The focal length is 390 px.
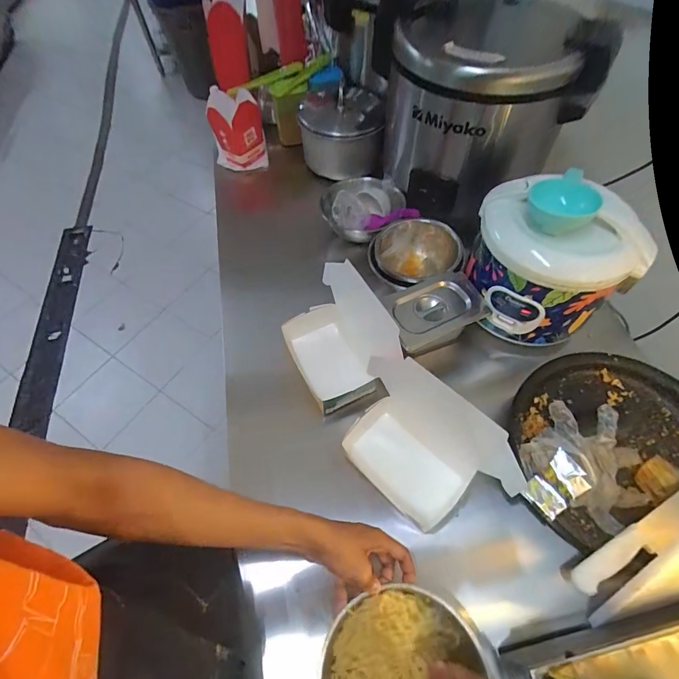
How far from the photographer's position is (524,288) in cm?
63.1

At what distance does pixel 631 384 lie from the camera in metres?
0.670

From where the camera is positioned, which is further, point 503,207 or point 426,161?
point 426,161

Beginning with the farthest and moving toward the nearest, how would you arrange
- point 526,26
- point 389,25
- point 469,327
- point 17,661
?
point 526,26 > point 389,25 > point 469,327 > point 17,661

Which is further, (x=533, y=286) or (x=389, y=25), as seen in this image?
(x=389, y=25)

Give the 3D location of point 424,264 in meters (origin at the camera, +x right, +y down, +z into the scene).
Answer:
(0.193, -0.170, 0.879)

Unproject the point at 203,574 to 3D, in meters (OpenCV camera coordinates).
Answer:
(-0.161, 0.280, 0.461)

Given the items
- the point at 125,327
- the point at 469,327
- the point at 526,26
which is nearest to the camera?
the point at 469,327

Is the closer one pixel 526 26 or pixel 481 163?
pixel 481 163

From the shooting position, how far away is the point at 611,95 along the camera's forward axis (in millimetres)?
735

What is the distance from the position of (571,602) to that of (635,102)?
90.4cm

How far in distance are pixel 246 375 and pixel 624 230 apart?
4.946 ft

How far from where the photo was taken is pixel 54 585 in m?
0.243

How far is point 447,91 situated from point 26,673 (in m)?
0.911

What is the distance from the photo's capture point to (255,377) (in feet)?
5.892

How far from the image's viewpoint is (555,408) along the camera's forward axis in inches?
22.69

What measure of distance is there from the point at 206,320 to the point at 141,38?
1687mm

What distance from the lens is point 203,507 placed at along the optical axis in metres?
0.399

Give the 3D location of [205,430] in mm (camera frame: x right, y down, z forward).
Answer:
(-573, 391, 1662)

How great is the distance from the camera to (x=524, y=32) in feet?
3.382

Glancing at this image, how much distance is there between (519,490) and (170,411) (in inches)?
58.10

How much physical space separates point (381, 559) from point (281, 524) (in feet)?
0.548

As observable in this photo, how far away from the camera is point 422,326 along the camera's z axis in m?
0.676
